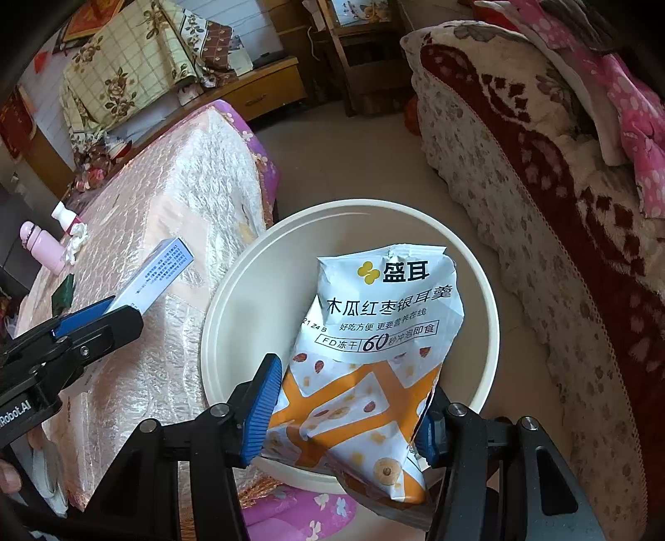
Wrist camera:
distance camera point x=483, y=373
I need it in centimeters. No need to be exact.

15cm.

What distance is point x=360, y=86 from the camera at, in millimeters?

885mm.

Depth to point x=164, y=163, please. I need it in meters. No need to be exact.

0.31m.

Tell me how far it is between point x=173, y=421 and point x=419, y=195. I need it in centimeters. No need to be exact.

80cm.

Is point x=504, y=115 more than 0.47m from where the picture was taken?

No.

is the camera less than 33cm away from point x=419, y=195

No.

